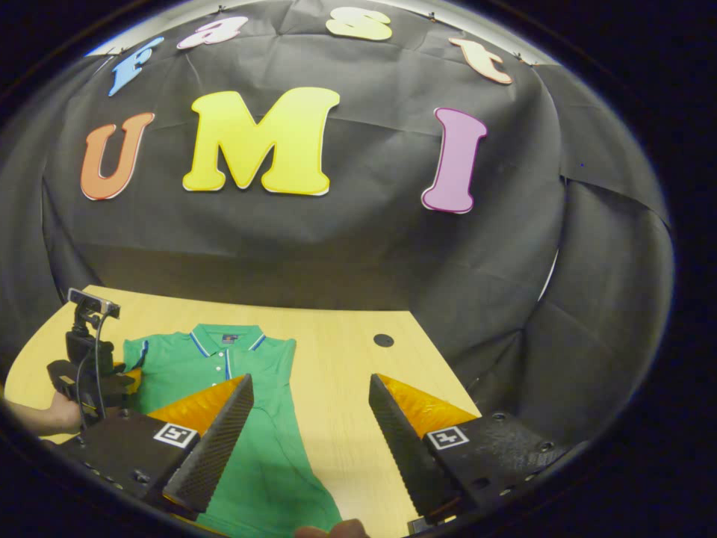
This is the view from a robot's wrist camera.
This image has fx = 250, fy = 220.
### checking depth order, point 368,381 or point 400,208 nearer the camera?
point 368,381

### Checking: how far is point 367,336 from my camera right now?
approx. 590 mm

### Along the viewing direction, how far away is point 501,273?
approx. 648 mm

### What's the range from the camera to point 122,336?
approx. 325 mm

### Find the real distance, not the image one, between point 368,381 and point 413,268.
approx. 354 mm

### What depth would a depth sensor at the camera report for point 413,268?
approx. 646 mm

### What depth does the camera see point 166,394 at?
approx. 249 mm

